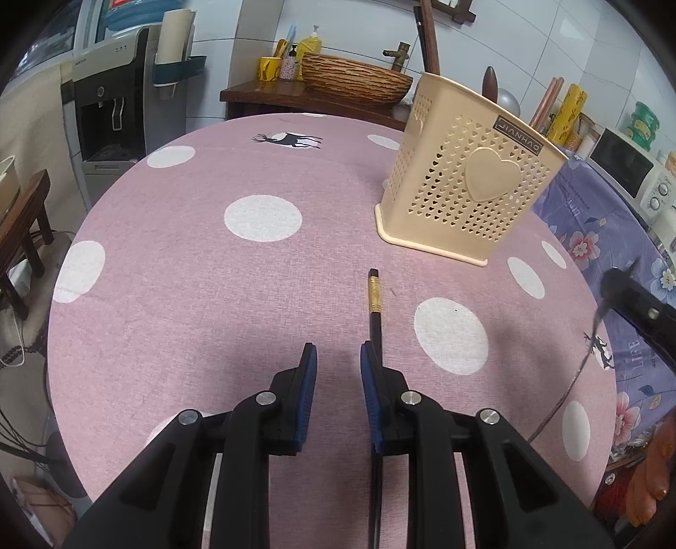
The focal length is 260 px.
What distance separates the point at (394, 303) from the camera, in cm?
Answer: 19.4 cm
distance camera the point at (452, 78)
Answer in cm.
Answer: 80.9 cm
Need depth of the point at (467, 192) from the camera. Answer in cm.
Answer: 18.9 cm
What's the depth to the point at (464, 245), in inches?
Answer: 9.3 in
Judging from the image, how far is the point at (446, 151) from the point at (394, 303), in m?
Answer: 0.122 m
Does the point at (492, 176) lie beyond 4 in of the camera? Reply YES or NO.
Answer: YES
